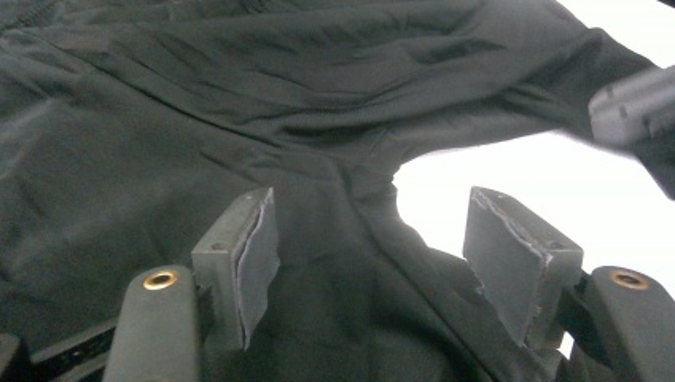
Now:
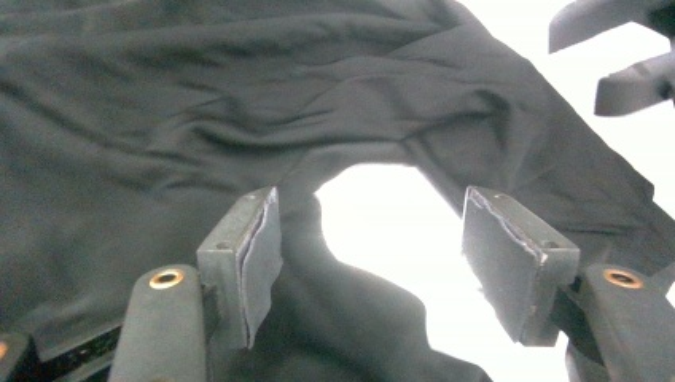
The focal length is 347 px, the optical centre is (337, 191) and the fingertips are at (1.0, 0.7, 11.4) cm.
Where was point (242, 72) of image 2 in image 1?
[313, 57]
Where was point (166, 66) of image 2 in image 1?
[246, 50]
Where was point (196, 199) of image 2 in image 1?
[280, 180]
